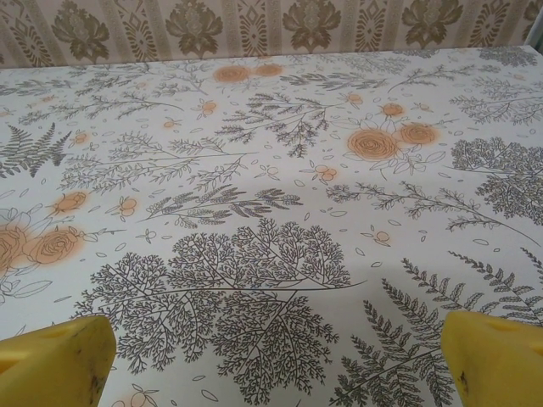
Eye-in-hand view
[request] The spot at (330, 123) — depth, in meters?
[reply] 0.291 meters
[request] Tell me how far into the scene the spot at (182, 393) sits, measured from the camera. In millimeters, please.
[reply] 153 millimeters
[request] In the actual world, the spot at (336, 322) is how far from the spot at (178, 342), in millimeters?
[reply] 82 millimeters
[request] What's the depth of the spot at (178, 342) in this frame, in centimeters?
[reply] 16.9 centimeters
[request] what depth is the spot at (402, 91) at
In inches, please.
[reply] 12.7 inches
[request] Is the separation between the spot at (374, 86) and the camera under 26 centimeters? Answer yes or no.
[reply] No
